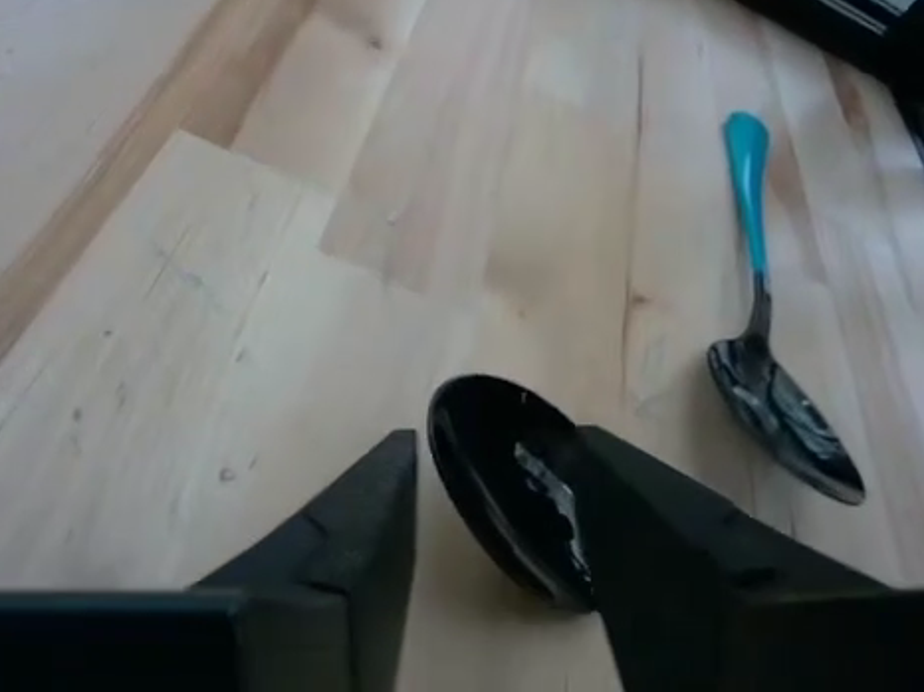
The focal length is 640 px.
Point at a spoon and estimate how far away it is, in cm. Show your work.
Pixel: (512, 492)
Opposite edges: (496, 378), (517, 581)
Span in the image = √((517 - 496)² + (581 - 378)²) = 204 px
Real span ≈ 3.8 cm
Depth = focal length · real span / span in the image = 640 · 3.8 / 204 = 11.9 cm
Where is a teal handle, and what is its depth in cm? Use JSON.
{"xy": [748, 177], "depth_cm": 25.4}
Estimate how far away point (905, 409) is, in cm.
21.7
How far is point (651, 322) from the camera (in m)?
0.19
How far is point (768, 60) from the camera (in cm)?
33.9
